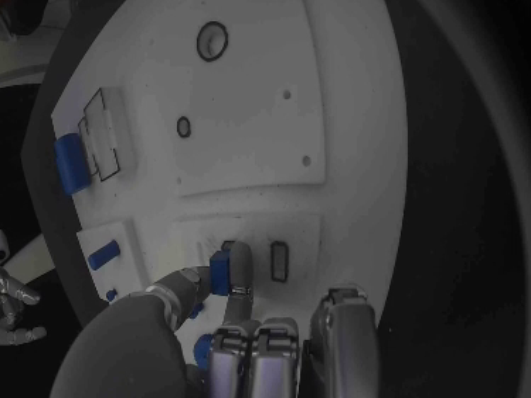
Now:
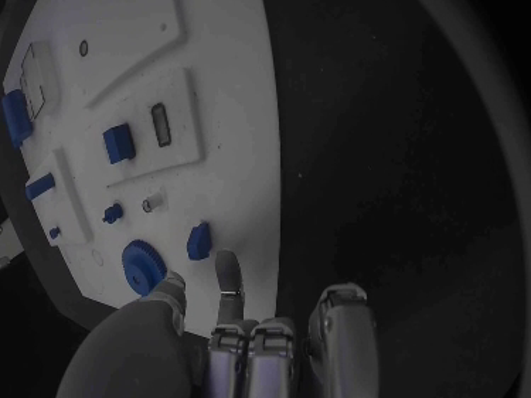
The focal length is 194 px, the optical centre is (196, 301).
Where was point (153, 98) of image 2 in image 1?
[276, 234]
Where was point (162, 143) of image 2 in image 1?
[275, 279]
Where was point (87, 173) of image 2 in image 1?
[163, 256]
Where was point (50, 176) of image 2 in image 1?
[114, 244]
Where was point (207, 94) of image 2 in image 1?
[331, 247]
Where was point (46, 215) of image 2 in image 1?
[100, 273]
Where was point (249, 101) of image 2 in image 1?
[368, 269]
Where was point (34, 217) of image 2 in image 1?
[80, 260]
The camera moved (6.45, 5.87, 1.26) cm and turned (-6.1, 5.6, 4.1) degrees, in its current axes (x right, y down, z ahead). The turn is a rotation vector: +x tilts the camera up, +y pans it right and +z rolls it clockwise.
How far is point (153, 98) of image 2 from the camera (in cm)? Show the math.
In image 1: (276, 234)
Lens distortion: too large to triangulate
Estimated depth ≈ 10.0 cm
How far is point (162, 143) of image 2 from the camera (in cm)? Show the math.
In image 1: (275, 279)
Lens distortion: too large to triangulate
Estimated depth ≈ 11.8 cm
